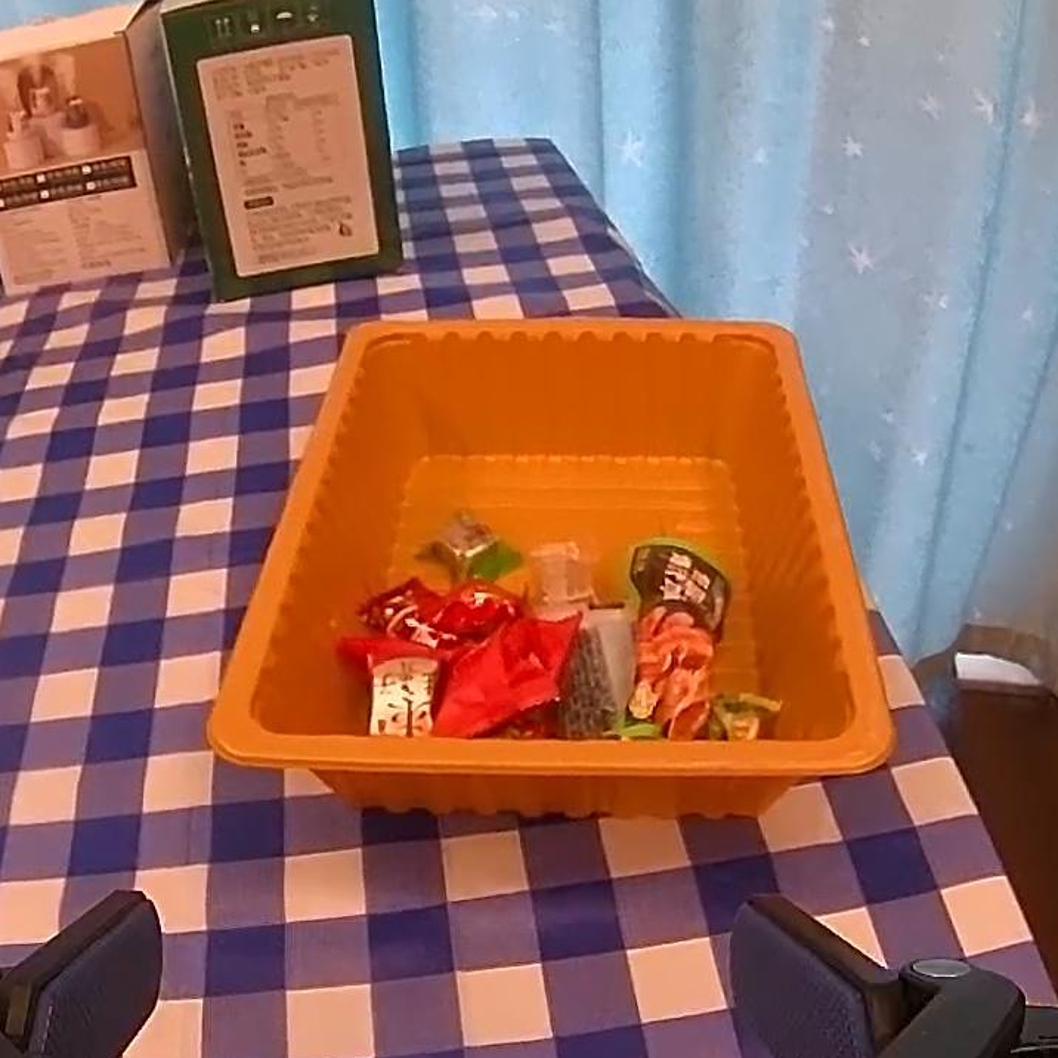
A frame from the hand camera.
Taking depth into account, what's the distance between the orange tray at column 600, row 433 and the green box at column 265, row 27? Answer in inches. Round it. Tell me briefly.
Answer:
12 inches or so.
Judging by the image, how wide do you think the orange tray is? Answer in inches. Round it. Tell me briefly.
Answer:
That'd be about 8 inches.
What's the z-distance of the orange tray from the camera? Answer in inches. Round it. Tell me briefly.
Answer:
Approximately 21 inches.
